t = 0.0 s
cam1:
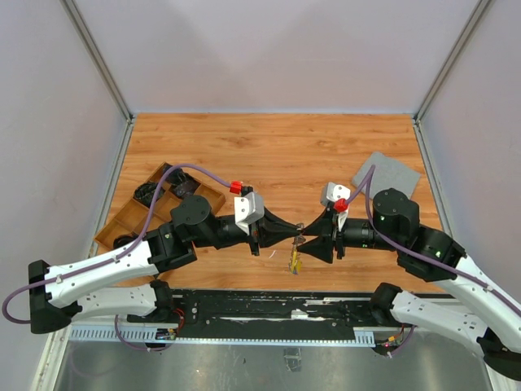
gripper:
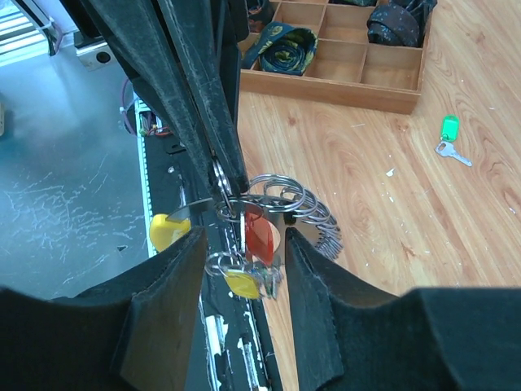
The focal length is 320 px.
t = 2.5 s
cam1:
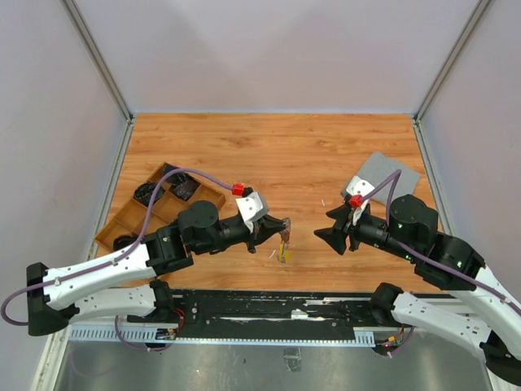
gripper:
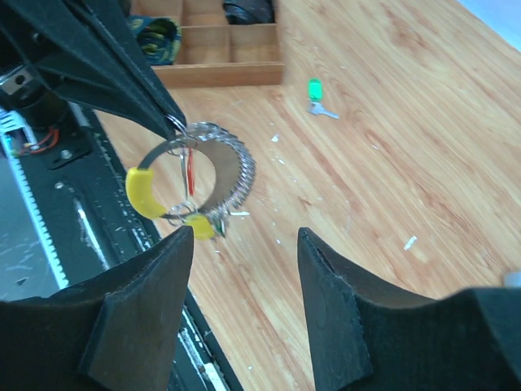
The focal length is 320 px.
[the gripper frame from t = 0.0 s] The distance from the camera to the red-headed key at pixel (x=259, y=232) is 0.123m.
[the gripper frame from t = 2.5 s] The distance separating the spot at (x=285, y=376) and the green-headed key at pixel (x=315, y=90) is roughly 0.433m.
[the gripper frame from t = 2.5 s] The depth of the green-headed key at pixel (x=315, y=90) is 0.538m.
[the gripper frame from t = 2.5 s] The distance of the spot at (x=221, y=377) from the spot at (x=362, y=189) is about 0.321m.
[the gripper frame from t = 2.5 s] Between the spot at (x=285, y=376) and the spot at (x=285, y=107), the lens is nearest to the spot at (x=285, y=376).
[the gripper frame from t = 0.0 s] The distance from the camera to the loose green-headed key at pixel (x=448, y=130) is 0.470m.
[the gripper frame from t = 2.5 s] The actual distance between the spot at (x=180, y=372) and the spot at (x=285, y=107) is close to 0.416m.
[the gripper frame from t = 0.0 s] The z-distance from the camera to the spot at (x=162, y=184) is 0.507m.
